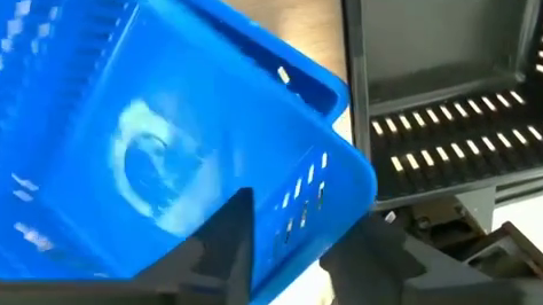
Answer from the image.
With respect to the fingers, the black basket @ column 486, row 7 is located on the right.
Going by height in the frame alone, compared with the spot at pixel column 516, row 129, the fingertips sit lower.
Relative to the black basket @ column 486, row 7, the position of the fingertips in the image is lower.
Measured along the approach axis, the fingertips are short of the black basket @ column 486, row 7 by 90 millimetres.
